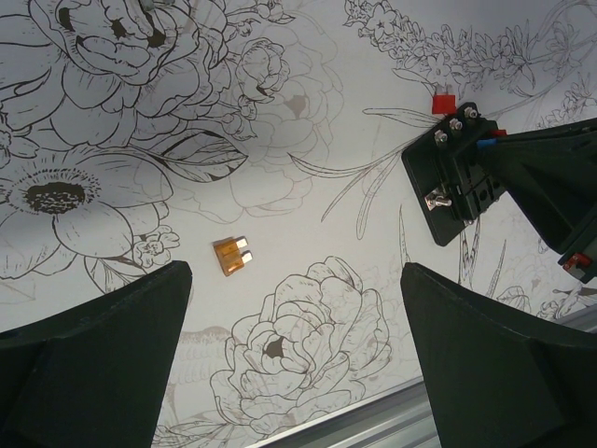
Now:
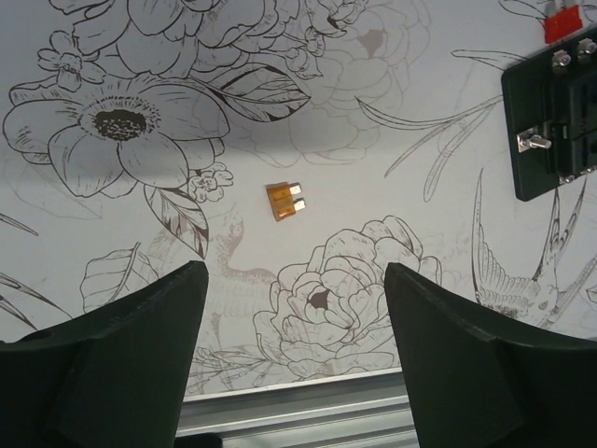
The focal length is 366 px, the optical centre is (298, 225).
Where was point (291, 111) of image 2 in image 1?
[231, 170]
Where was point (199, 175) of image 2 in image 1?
[144, 239]
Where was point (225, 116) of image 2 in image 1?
[167, 179]
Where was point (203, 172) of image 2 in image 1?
[148, 236]
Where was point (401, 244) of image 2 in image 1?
[343, 281]
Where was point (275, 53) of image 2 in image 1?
[212, 119]
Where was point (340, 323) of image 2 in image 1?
[296, 369]
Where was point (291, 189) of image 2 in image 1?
[237, 243]
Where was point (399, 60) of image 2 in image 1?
[321, 119]
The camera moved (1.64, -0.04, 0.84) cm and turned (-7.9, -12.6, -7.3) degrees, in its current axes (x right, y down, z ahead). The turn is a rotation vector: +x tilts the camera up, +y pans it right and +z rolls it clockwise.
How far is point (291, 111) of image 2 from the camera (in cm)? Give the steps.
In image 1: (231, 170)
Lens distortion: small
Corrected for the turn = (231, 170) rotated by (7.9, 12.6, 7.3) degrees = (322, 115)
Parallax in x = 322 − 291 = 31 px
Pixels from centre = 322 − 298 = 24 px
Depth = (focal length × move right − pixels from centre × move ahead) / parallax = (366 × 1.64 − 24 × 0.84) / 31 = (600.24 − 20.16) / 31 = 580.08 / 31 = 18.7 cm
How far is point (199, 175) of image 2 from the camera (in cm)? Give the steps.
In image 1: (144, 239)
Lens distortion: small
Corrected for the turn = (144, 239) rotated by (7.9, 12.6, 7.3) degrees = (234, 175)
Parallax in x = 234 − 199 = 35 px
Pixels from centre = 234 − 298 = -64 px
Depth = (focal length × move right − pixels from centre × move ahead) / parallax = (366 × 1.64 − (-64) × 0.84) / 35 = (600.24 − (-53.76)) / 35 = 654 / 35 = 18.7 cm
